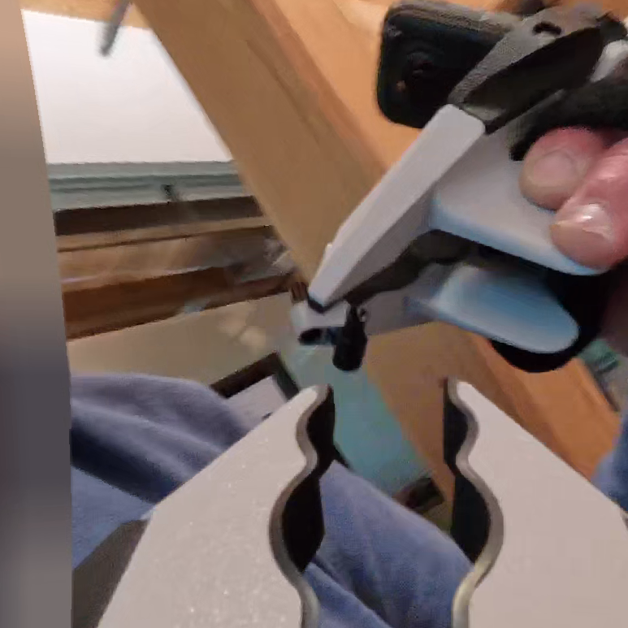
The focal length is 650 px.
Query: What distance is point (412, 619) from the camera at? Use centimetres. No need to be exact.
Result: 32
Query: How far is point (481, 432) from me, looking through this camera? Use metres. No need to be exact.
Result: 0.11
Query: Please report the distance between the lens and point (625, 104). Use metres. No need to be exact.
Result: 0.17
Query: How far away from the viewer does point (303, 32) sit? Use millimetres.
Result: 841
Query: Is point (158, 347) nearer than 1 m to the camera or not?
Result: nope
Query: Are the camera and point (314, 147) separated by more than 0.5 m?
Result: yep
